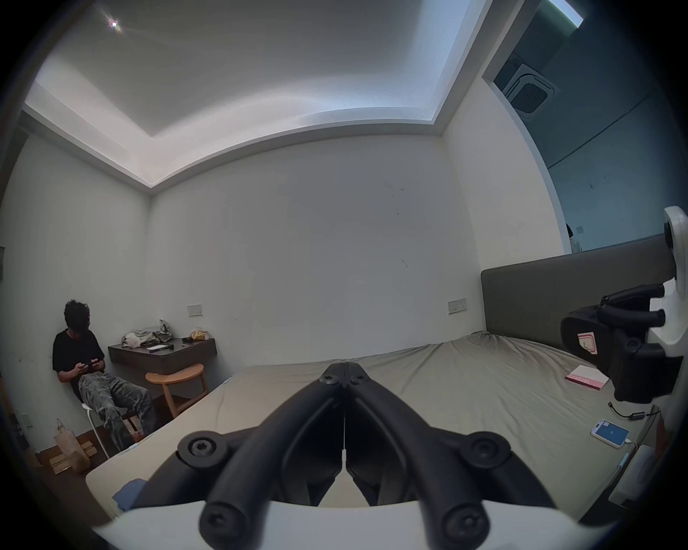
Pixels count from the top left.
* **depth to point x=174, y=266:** 1494 mm
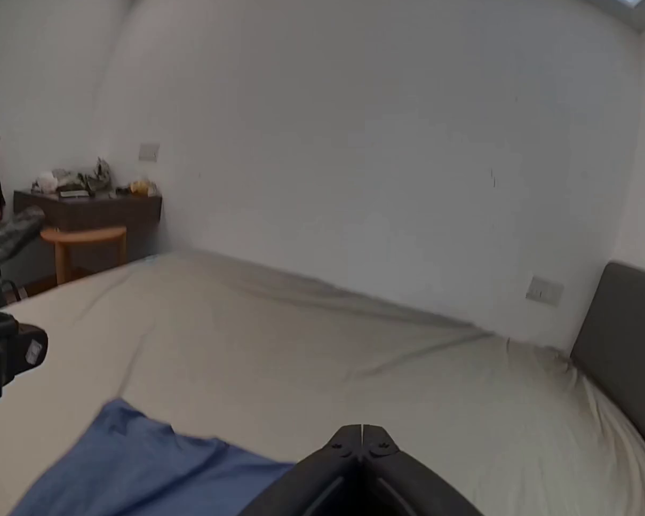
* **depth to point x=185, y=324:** 790 mm
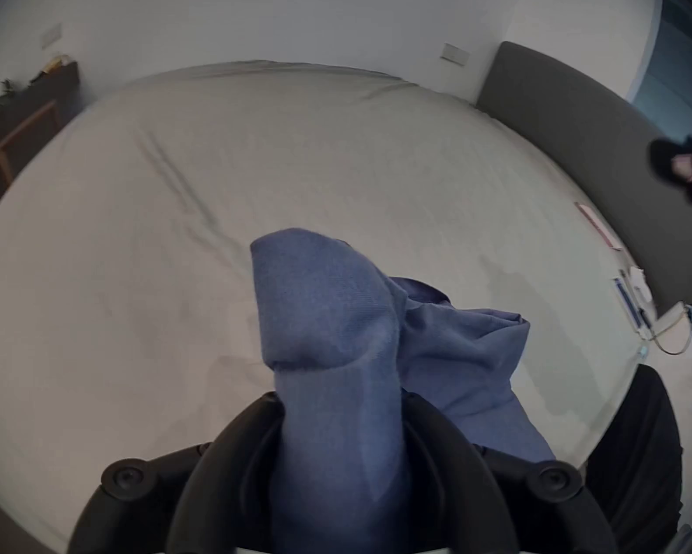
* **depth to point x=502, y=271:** 278 mm
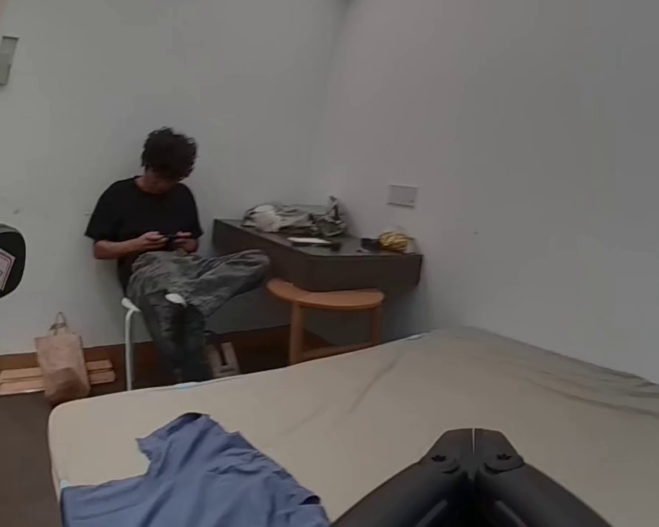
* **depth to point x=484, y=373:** 1146 mm
